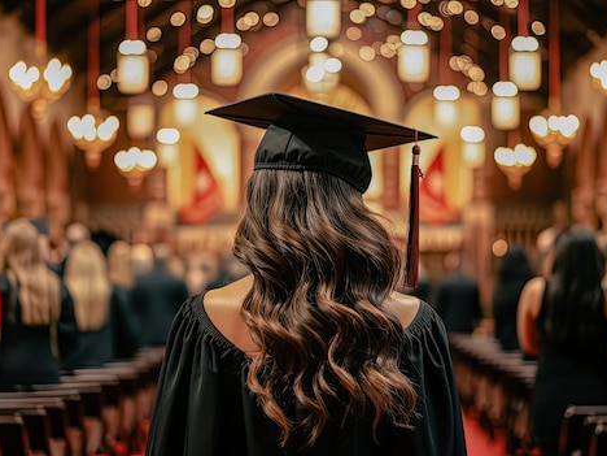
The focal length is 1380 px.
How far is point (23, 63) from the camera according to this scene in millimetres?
14487

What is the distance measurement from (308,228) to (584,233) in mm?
4259

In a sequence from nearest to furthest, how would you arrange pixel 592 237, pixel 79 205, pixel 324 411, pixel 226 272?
1. pixel 324 411
2. pixel 592 237
3. pixel 226 272
4. pixel 79 205

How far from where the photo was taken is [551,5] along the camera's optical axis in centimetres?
2118

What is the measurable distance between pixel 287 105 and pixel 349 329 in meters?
0.57

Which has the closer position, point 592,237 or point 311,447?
point 311,447

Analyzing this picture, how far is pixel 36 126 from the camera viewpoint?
75.3 feet

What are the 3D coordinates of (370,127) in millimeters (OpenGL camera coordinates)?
(158, 236, -3258)

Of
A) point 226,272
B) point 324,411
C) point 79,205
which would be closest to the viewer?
point 324,411

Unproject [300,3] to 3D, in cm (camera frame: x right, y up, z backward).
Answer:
(-7, 456, -2808)

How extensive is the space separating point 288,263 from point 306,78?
1326 centimetres

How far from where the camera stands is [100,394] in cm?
924

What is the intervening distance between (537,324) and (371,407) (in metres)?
4.47

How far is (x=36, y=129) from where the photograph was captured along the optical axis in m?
23.0

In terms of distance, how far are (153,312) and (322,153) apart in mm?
10716

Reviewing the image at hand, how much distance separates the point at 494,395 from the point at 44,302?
16.9 ft

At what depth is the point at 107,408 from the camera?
9735 mm

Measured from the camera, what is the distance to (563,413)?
7.04m

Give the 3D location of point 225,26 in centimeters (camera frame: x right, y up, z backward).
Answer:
(-154, 393, -2703)

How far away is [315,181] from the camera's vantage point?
304 centimetres

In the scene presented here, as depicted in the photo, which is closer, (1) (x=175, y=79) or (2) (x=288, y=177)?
(2) (x=288, y=177)

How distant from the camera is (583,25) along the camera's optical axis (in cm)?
2102
